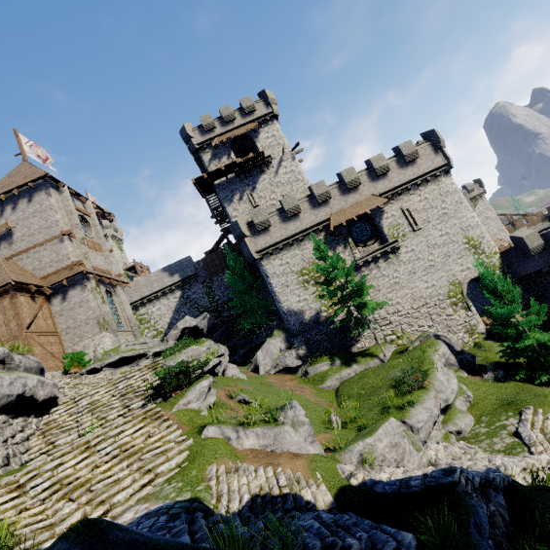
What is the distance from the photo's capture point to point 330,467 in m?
9.30

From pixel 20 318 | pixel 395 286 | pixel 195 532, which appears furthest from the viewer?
pixel 395 286

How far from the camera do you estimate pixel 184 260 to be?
41.5 m

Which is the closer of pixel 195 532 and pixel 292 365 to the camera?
pixel 195 532

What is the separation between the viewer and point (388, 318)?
84.4 feet

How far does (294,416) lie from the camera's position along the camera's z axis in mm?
11138

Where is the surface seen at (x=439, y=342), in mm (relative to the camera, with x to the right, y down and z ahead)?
(11162, 4515, 20758)

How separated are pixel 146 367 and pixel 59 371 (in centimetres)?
1127

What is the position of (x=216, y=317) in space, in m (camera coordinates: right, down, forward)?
(-7.42, 5.45, 40.43)

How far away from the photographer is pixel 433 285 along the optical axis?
87.3 feet

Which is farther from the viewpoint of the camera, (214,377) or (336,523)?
(214,377)

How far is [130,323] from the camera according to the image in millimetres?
28664

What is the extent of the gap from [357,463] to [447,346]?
14.2 meters

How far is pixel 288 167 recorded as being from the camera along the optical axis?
115ft

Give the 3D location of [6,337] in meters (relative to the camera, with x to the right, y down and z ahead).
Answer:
(-17.71, 4.09, 21.29)

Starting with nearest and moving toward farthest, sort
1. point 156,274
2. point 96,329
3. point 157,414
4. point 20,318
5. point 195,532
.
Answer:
point 195,532 → point 157,414 → point 20,318 → point 96,329 → point 156,274

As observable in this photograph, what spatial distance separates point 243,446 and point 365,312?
14012mm

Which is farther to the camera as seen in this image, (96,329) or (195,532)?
(96,329)

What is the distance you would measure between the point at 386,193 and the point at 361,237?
4543mm

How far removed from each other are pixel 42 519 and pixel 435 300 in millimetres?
27041

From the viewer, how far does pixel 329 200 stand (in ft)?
92.0

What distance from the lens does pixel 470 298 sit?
3110 centimetres

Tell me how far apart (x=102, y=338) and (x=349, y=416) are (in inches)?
730
